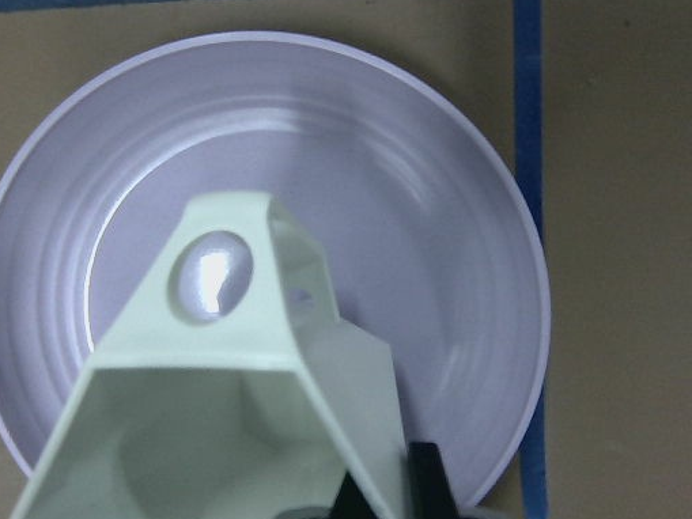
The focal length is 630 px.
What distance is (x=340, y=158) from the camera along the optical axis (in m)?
0.225

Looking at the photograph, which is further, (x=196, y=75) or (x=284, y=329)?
(x=196, y=75)

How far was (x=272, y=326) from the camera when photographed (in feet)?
0.451

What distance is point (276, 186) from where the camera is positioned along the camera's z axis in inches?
8.97

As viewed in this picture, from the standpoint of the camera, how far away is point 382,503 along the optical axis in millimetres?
127

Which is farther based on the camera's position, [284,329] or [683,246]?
[683,246]

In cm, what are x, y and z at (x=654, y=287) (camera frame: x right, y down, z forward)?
(11.7, 1.1, 23.9)

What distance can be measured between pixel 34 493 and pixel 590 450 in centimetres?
20.1

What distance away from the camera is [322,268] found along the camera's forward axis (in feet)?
0.750

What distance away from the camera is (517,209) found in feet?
0.691

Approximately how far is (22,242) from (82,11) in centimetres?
8.4

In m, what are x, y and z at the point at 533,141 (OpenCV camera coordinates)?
(0.069, -0.043, 0.228)

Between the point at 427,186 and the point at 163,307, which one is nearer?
the point at 163,307

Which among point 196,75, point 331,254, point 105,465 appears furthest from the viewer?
point 331,254

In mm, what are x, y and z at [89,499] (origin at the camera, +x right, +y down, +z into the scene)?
(-61, 57, 151)

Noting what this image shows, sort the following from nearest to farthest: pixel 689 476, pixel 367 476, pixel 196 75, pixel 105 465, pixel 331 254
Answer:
pixel 367 476, pixel 105 465, pixel 196 75, pixel 331 254, pixel 689 476

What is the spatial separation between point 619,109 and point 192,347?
0.581 feet

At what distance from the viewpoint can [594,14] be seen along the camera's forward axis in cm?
22.0

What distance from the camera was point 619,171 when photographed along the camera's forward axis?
0.231 meters

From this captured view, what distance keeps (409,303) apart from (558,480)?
0.096 metres

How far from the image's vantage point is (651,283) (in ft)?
0.782

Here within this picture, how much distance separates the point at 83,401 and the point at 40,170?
10.2 cm
